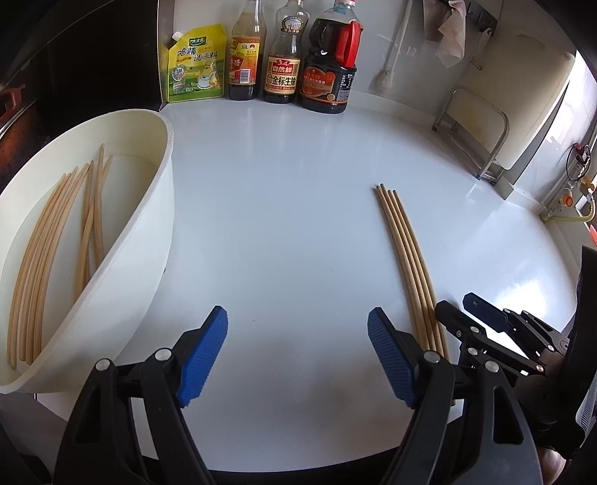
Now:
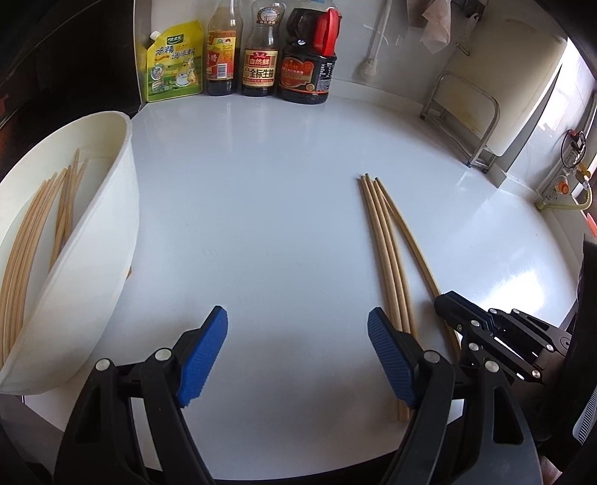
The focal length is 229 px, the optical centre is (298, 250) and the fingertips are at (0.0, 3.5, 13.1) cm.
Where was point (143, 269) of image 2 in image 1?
[174, 268]
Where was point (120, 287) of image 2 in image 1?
[157, 284]
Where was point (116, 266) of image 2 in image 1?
[156, 263]
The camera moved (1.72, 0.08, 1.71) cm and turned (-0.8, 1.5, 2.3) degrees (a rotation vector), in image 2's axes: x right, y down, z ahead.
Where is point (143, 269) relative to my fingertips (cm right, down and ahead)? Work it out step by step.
Match in image 1: (174, 268)
Lens distortion: too large to triangulate
Estimated depth ≈ 14.8 cm
Right of the camera ≈ -12.1 cm
Down from the camera ≈ 1.5 cm
From the fingertips = (right, down, depth) - fingertips = (-12.1, 1.5, 14.8) - (0.0, 3.5, 13.1) = (-12.1, -2.0, 1.7) cm
Is that point where the fingertips would close? no
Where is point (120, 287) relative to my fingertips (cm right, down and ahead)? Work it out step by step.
Match in image 1: (157, 284)
Lens distortion: too large to triangulate
Estimated depth ≈ 12.2 cm
Right of the camera ≈ -12.3 cm
Down from the camera ≈ 2.5 cm
From the fingertips = (right, down, depth) - fingertips = (-12.3, 2.5, 12.2) - (0.0, 3.5, 13.1) = (-12.3, -1.0, -0.9) cm
Is that point where the fingertips would close? no
